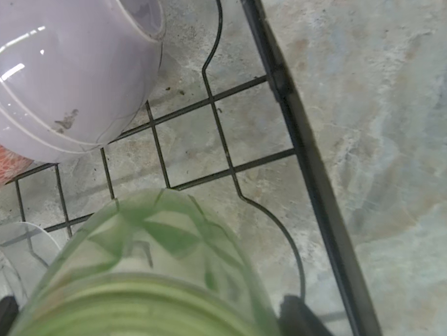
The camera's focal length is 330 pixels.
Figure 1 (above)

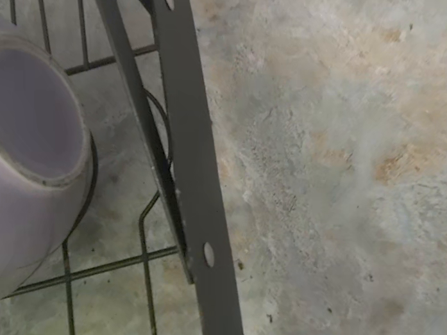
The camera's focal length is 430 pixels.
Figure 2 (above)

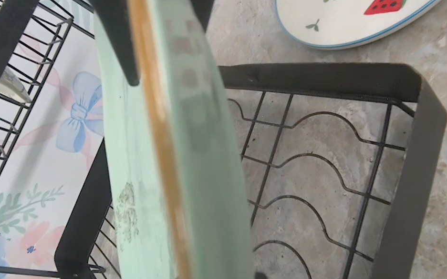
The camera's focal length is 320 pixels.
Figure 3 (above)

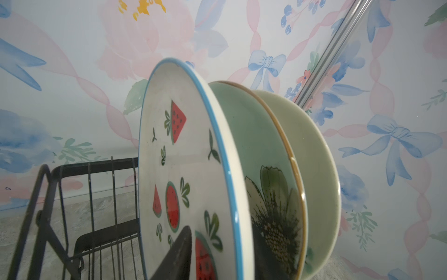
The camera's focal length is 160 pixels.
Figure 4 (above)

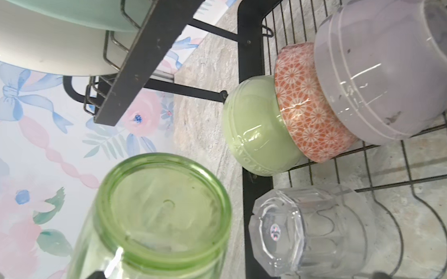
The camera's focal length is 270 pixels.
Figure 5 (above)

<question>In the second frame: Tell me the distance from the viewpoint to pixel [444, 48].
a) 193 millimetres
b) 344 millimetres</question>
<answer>a) 193 millimetres</answer>
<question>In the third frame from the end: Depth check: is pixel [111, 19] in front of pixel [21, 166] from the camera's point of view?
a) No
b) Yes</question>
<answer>b) Yes</answer>
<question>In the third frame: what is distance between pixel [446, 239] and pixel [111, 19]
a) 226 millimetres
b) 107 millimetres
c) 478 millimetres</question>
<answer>a) 226 millimetres</answer>
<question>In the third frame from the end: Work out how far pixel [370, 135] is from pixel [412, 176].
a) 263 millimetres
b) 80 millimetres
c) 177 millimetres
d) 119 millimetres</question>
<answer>b) 80 millimetres</answer>
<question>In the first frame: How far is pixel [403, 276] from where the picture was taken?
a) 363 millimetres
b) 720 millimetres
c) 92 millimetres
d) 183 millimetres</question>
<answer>d) 183 millimetres</answer>
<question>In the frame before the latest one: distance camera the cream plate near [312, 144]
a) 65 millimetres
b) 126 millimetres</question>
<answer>b) 126 millimetres</answer>
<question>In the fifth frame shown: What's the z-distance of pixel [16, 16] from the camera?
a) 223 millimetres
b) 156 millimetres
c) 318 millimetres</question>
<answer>b) 156 millimetres</answer>
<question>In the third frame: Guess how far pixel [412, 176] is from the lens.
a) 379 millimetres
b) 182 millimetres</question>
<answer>b) 182 millimetres</answer>
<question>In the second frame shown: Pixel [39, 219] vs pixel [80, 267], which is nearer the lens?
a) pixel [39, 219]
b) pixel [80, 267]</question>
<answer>a) pixel [39, 219]</answer>
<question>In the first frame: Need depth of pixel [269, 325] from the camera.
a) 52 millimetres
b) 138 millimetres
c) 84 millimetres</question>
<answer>c) 84 millimetres</answer>
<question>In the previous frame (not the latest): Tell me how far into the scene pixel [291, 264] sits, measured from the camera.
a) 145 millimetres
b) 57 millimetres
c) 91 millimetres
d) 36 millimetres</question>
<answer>c) 91 millimetres</answer>
